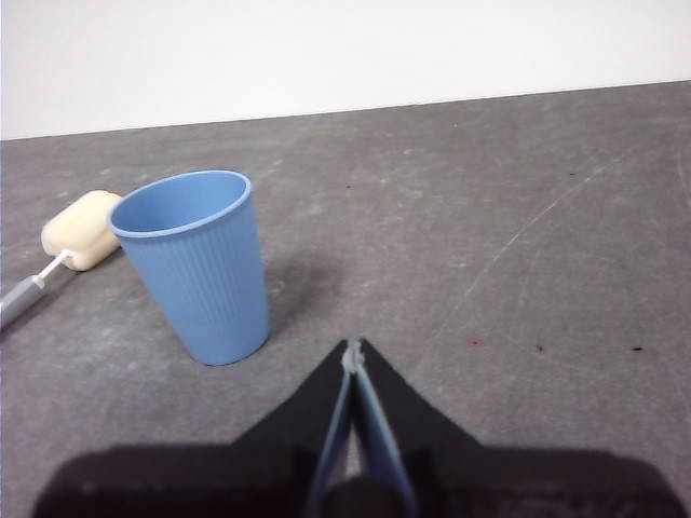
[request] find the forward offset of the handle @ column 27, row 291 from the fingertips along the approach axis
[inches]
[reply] ~9.5 in
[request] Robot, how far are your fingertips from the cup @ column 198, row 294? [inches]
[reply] ~6.5 in
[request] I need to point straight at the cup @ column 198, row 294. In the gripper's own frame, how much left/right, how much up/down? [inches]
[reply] left by 3.4 in; down by 1.8 in
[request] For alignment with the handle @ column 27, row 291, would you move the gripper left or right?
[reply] left
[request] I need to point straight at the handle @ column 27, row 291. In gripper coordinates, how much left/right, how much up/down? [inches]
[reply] left by 10.3 in; down by 3.8 in
